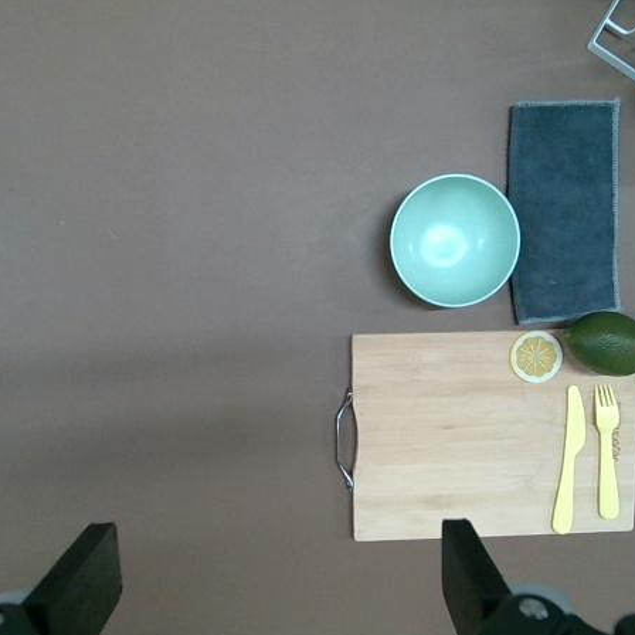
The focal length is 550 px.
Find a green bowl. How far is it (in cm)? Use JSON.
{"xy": [454, 231], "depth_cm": 59.2}
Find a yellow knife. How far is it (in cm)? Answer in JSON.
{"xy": [562, 522], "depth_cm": 63.0}
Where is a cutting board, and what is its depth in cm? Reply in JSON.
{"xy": [461, 440], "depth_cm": 61.7}
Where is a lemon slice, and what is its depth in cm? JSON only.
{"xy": [536, 355], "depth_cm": 60.9}
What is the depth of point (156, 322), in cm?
59.7
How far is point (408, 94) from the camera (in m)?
0.584
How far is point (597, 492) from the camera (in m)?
0.630
